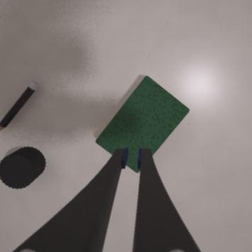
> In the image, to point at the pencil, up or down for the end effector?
up
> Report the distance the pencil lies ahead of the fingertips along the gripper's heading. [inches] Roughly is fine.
5
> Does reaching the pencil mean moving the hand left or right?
left
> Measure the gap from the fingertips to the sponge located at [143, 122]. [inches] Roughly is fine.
4
